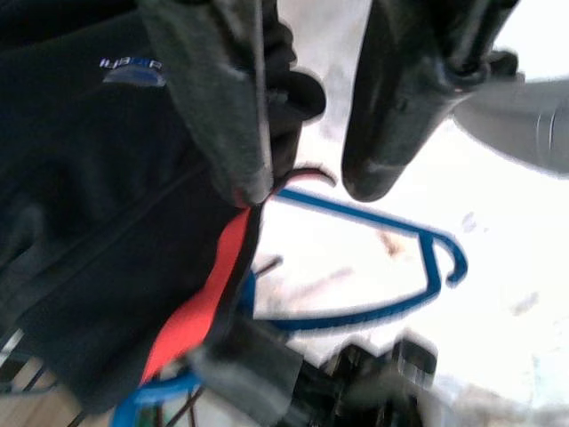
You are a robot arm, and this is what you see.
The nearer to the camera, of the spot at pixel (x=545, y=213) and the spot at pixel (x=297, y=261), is the spot at pixel (x=545, y=213).
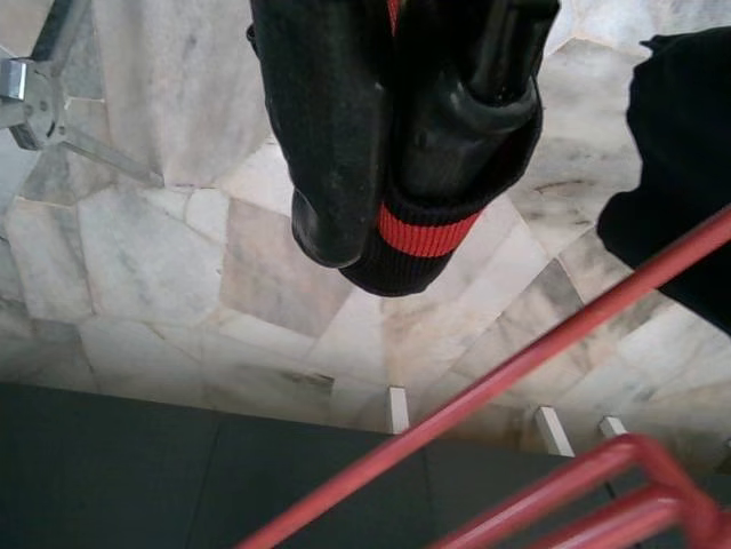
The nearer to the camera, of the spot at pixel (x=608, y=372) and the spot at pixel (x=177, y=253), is the spot at pixel (x=177, y=253).
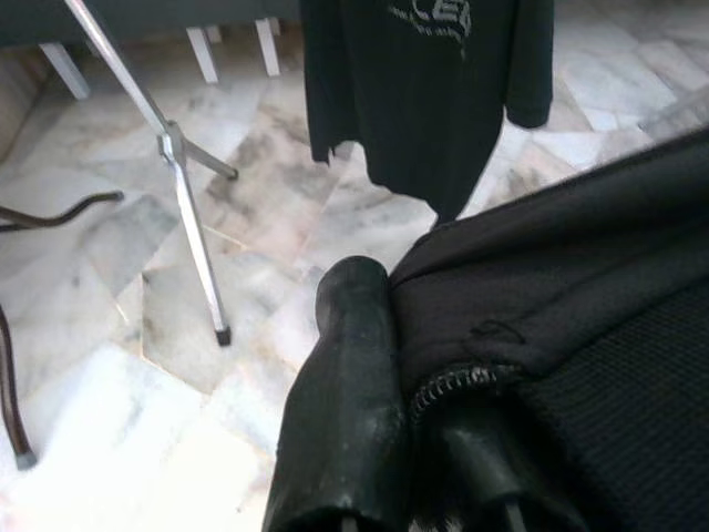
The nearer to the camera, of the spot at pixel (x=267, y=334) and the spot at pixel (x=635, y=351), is the spot at pixel (x=635, y=351).
